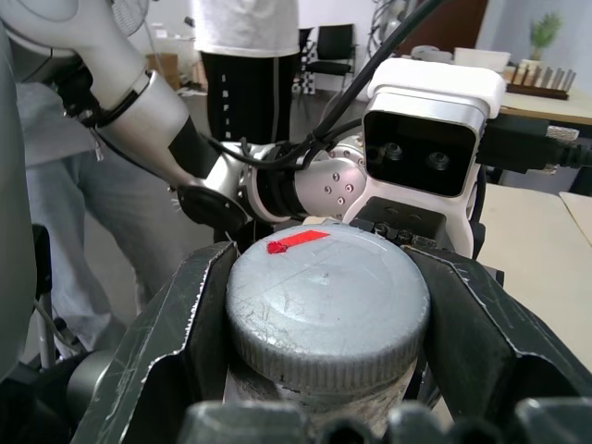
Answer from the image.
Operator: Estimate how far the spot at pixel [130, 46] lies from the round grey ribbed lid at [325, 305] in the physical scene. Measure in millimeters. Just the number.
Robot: 272
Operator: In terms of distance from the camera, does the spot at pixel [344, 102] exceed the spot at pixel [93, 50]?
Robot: No.
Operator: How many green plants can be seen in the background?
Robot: There is one green plant in the background.
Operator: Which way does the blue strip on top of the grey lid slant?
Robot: The strip on top of the grey lid is red, not blue, and it slants up towards the right.
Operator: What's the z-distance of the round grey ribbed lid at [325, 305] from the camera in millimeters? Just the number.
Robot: 75
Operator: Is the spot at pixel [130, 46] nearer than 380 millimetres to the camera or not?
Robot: Yes.
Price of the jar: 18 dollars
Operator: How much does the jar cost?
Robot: The jar costs 18 dollars.
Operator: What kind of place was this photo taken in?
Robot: It was taken indoors, in a room that looks like a lab or office.
